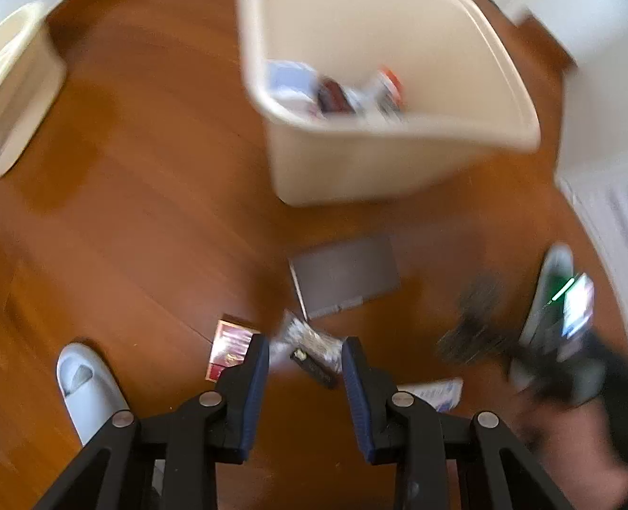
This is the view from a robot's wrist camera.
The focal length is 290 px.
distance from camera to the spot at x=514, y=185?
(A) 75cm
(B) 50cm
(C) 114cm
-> B
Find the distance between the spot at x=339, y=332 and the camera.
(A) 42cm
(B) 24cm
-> A
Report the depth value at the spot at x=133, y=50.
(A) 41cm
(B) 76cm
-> A
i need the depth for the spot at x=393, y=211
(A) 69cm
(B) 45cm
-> B
